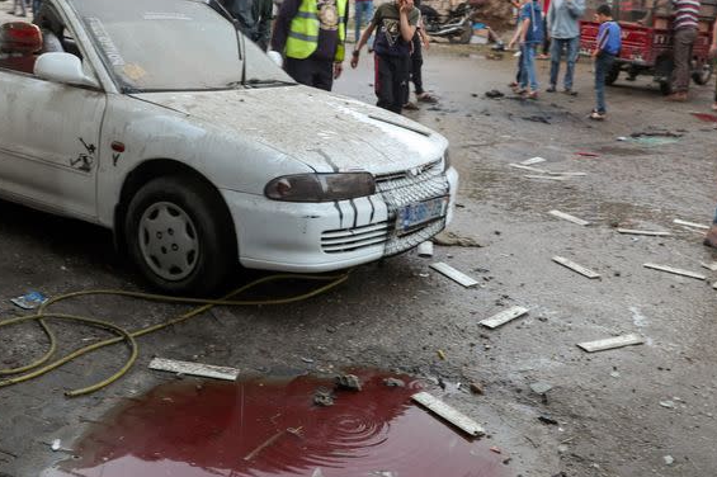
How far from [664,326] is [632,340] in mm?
375

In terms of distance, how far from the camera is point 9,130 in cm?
555

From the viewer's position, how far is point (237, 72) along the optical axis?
232 inches

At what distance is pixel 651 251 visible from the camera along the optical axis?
6.79 metres

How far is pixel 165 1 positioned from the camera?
6.04 meters

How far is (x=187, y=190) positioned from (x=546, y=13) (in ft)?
48.3

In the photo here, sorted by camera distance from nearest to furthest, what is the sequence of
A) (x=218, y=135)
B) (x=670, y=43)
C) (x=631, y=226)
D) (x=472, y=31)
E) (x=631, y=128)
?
(x=218, y=135) < (x=631, y=226) < (x=631, y=128) < (x=670, y=43) < (x=472, y=31)

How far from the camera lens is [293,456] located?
363 centimetres

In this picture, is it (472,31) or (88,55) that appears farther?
(472,31)

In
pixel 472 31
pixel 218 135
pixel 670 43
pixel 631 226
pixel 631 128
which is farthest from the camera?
pixel 472 31

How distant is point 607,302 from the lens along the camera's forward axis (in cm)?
564

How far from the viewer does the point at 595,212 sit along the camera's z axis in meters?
7.88

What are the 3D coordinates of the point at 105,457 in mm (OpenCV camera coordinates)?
(-989, 857, 3497)

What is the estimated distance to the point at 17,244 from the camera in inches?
226

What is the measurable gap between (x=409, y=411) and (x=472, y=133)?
305 inches

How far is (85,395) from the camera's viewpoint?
13.0 feet

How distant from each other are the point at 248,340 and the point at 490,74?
14.1 meters

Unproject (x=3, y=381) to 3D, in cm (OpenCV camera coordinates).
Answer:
(-159, 64, 398)

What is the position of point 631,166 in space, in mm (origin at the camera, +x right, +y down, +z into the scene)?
(3020, -795, 10093)

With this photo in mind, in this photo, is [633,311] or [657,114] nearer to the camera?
[633,311]

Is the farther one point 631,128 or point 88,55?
point 631,128

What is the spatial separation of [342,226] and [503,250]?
2.15m

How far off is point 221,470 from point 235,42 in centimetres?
348
